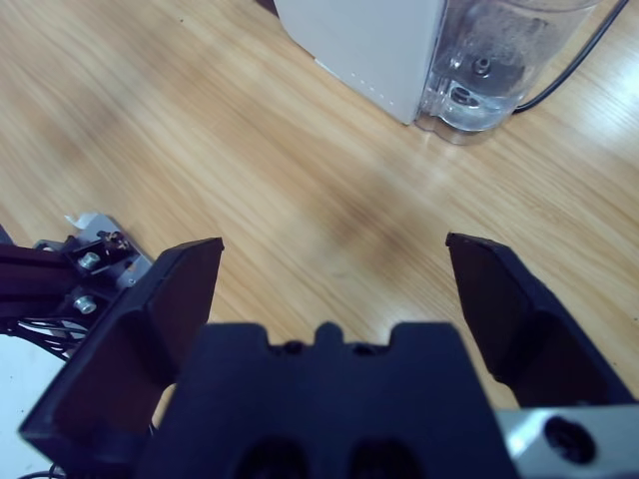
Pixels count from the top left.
(1) The point at (608,179) from the point at (18,54), distance (centimetres)? Round it.
Solution: 70 centimetres.
(2) how far between the point at (231,192) and the point at (342,139)
Use centimetres. Round it.
Solution: 12 centimetres.
(3) What is the depth value of the point at (18,54) (centimetres)? Round it.
Solution: 37 centimetres.
(4) what is distance of the point at (342,139) to the camera
Use centimetres. Round it.
Solution: 29 centimetres.
(5) Is the point at (608,179) farther from the camera than the point at (223,112), or is it the other way around?
Solution: The point at (223,112).
(6) How far from the camera would you say the point at (400,218) is (centimetres)? Round it.
Solution: 27 centimetres.
(7) Tell me the distance between the point at (223,112) and the point at (114,186). Use centimetres. Round it.
Solution: 14 centimetres.
(8) Does the point at (231,192) lie beyond 70 centimetres of the camera? Answer yes or no.
Solution: No.
